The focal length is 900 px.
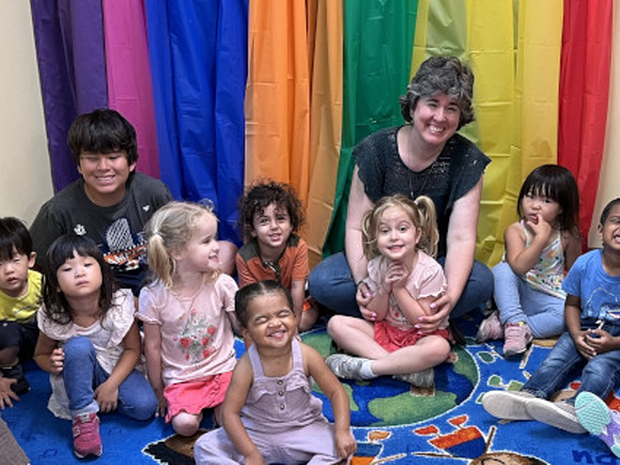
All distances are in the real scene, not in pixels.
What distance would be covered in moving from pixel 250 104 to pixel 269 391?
1282 millimetres

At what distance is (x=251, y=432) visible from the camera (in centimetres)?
227

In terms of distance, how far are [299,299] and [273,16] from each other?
3.16ft

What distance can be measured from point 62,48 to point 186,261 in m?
1.17

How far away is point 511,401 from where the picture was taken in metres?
2.38

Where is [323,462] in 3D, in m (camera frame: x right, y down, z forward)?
(0.03, 0.56, 2.18)

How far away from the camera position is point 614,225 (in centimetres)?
253

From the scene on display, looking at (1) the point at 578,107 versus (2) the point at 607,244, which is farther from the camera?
(1) the point at 578,107

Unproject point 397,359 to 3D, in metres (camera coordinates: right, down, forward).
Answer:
(0.26, 0.37, 2.62)

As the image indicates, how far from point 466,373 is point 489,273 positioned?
37 centimetres

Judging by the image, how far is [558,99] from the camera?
310cm

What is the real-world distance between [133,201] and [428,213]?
926mm

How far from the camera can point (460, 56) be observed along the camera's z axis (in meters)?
3.09

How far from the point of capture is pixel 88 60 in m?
3.14

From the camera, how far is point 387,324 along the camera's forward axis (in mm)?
2759

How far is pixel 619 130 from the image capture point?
323 cm

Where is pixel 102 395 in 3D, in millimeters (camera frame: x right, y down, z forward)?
(-566, 449, 2507)

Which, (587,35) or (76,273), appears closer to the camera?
(76,273)

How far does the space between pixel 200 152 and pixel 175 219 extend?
862 millimetres

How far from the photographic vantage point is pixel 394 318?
8.97 ft

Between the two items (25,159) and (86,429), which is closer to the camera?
(86,429)
